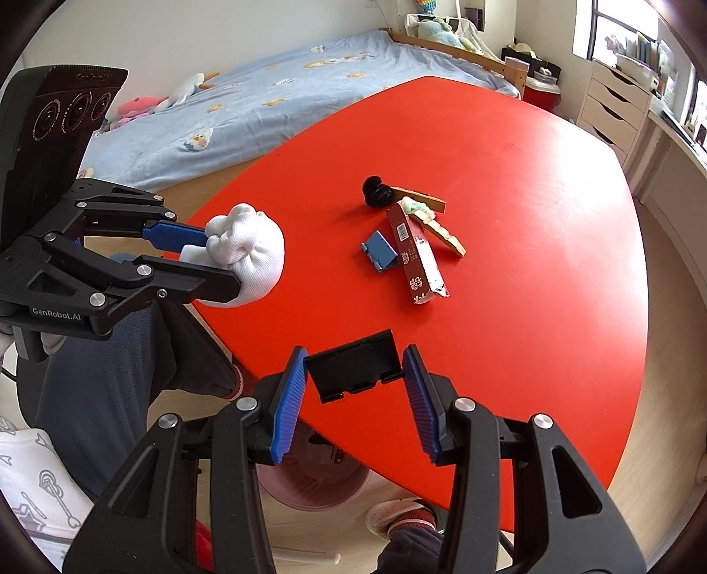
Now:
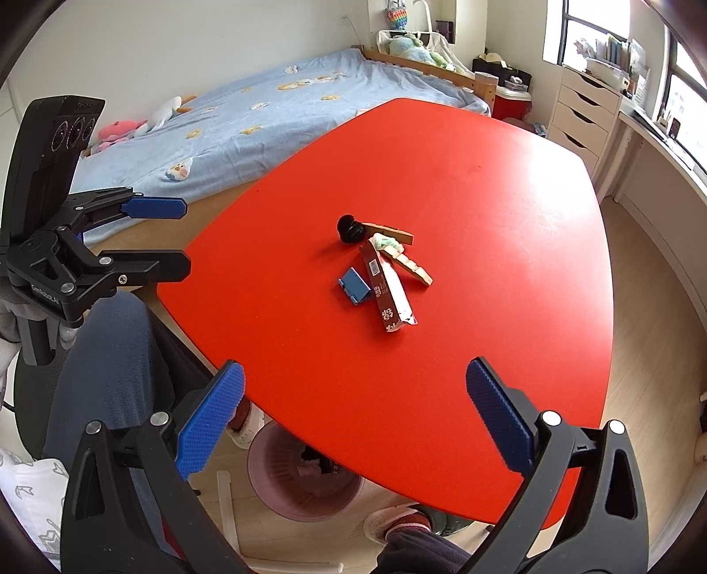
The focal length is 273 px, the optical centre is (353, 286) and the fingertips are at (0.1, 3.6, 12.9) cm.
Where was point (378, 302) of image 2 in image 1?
[405, 269]
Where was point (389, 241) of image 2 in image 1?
[420, 206]
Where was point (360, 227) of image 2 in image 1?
[387, 190]
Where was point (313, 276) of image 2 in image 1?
[334, 240]
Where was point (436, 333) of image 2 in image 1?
[470, 308]
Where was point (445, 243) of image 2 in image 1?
[479, 215]
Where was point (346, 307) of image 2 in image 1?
[369, 274]
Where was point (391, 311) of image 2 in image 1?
[420, 280]
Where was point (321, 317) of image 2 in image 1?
[340, 284]
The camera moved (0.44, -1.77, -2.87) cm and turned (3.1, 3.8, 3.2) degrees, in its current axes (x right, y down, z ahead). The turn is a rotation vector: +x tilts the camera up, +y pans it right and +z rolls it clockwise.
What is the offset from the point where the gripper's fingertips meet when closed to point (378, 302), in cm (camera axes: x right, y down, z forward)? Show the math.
Match in image 1: (405, 269)
Lens distortion: small
Without the rotation = (405, 269) rotated by (-3.1, -3.8, -3.2) degrees = (386, 282)
Parallax in y = 282 - 302 = -20 px
Pixels from centre = 282 - 286 = -4 px
Depth = (focal length * move down - pixels from centre * move ahead) / parallax = (273 * (-1.77) - (-4) * (-2.87)) / (-20) = (-483.21 - 11.48) / (-20) = -494.69 / (-20) = 24.7 cm
Right of the camera = (x - centre x) * depth / focal length = (378 - 353) * 24.7 / 273 = 2.3 cm
Down from the camera = (y - centre y) * depth / focal length = (302 - 286) * 24.7 / 273 = 1.4 cm
Offset = (right, down, depth) - fingertips = (2.3, 1.4, 24.7) - (0.1, 3.6, 12.9) = (2.2, -2.2, 11.8) cm
Is that point where the fingertips would close? no
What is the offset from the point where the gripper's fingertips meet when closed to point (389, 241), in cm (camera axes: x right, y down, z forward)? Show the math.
Match in image 1: (420, 206)
Lens distortion: too large to triangulate
Depth by eye ≈ 27.3 cm
Right of the camera = (x - centre x) * depth / focal length = (389 - 353) * 27.3 / 273 = 3.6 cm
Down from the camera = (y - centre y) * depth / focal length = (241 - 286) * 27.3 / 273 = -4.5 cm
Offset = (right, down, depth) - fingertips = (3.6, -4.5, 27.3) - (0.1, 3.6, 12.9) = (3.5, -8.1, 14.4) cm
Is that point where the fingertips would close? no
